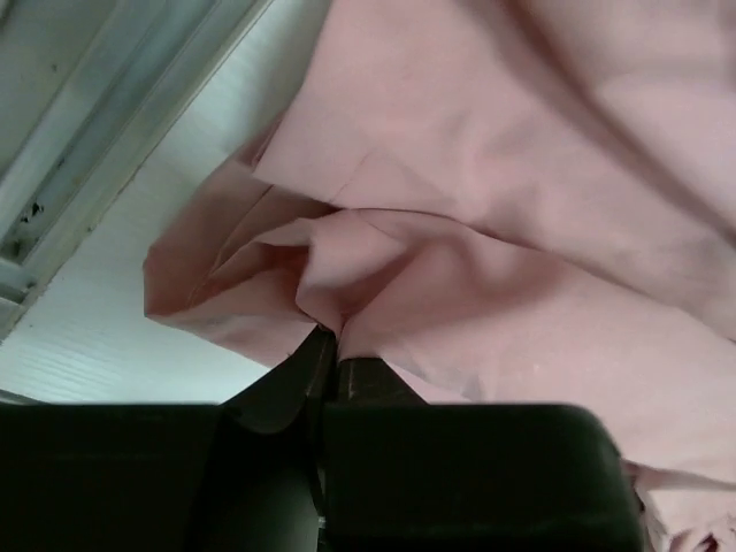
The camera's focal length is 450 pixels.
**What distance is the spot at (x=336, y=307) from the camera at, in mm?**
147 millimeters

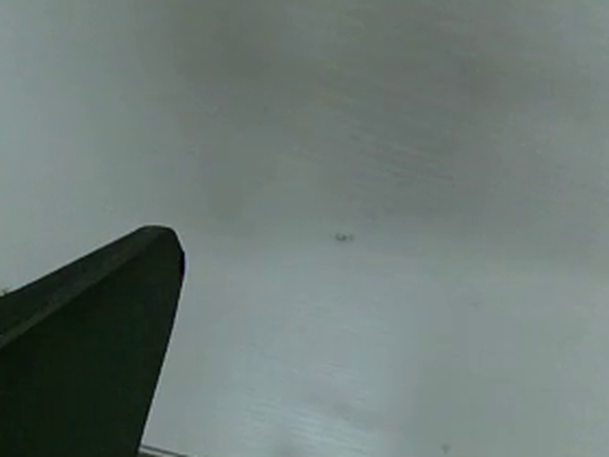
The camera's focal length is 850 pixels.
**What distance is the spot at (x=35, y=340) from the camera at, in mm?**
107 millimeters

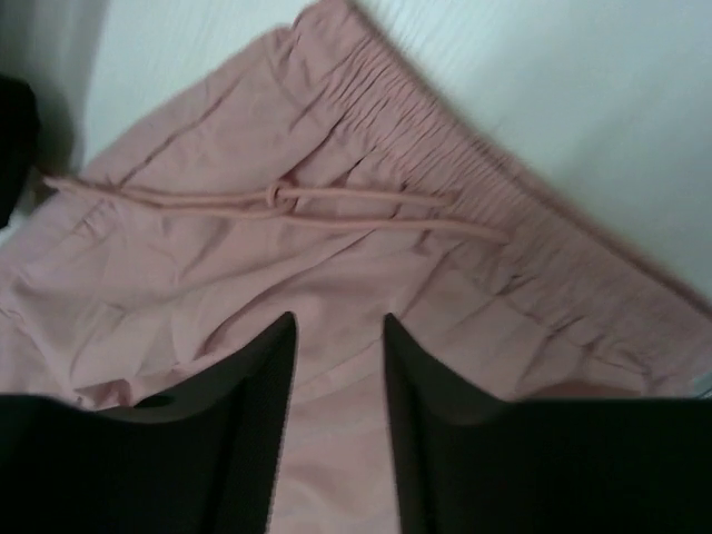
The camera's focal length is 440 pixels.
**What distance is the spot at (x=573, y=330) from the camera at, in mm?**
233 millimeters

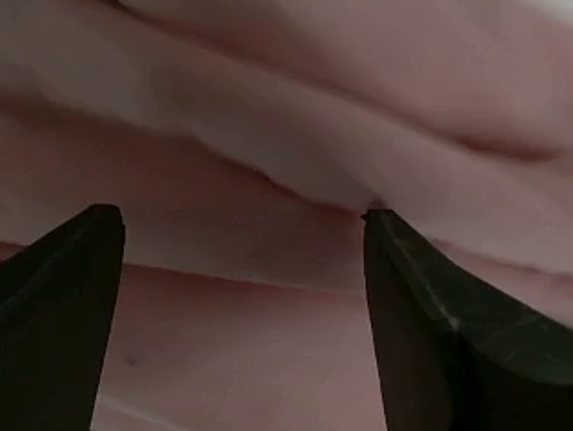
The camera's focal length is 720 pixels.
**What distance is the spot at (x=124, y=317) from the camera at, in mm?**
190 millimeters

